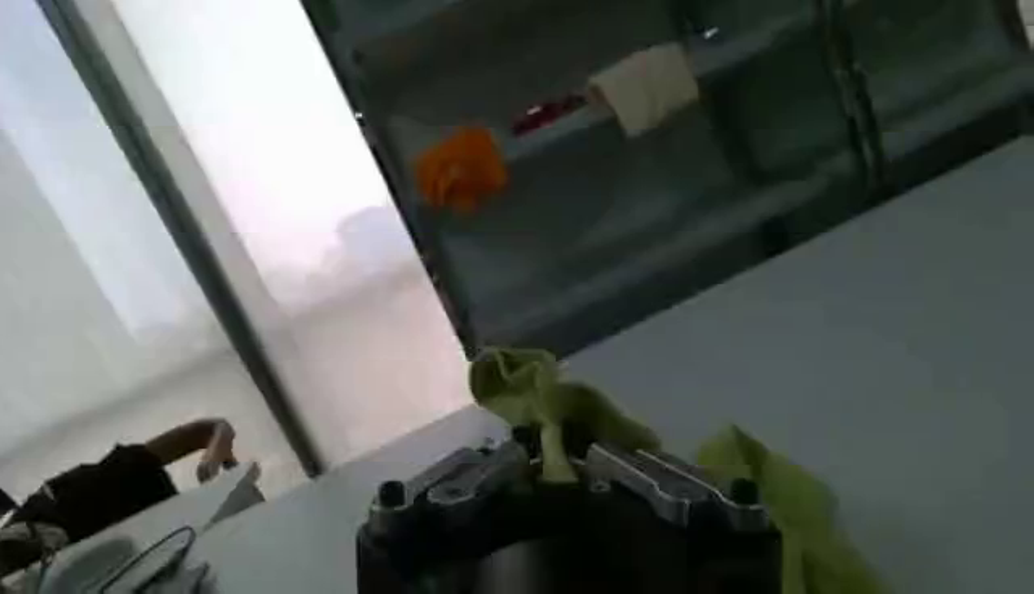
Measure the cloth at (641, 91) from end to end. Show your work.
True size ≈ 19.7 cm
Opposite edges: (613, 108), (688, 64)
Size in pixels = √((688 − 613)² + (108 − 64)²) = 87 px
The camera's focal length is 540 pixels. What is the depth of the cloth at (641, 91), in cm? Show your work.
Depth = focal length × true size / size in pixels = 540 × 19.7 / 87 = 122.3 cm
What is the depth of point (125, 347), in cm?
169.8
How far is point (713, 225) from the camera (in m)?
1.26
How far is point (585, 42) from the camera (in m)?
1.50
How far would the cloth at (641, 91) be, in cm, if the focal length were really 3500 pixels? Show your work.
Depth = focal length × true size / size in pixels = 3500 × 19.7 / 87 = 792.5 cm
